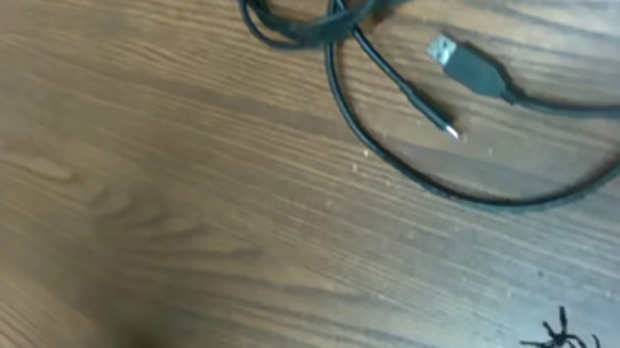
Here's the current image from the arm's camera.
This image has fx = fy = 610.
Input: What's the distance from my viewpoint to the flat silver-tipped plug seen at (468, 61)?
Output: 0.280 m
Input: distance from camera to the spot at pixel (440, 106)?
Output: 0.301 m
Input: From this vantage point, how far off is the spot at pixel (166, 213)?
Output: 0.420 m
Input: how much deeper in the frame is the spot at pixel (23, 239) than the spot at pixel (193, 224)
Output: 0.118 m
Input: What's the depth to the spot at pixel (151, 61)?
Output: 0.399 m
Input: What is the depth value of the spot at pixel (168, 46)?
Output: 0.388 m
Input: Depth estimate for the spot at pixel (242, 205), please.
Output: 0.381 m
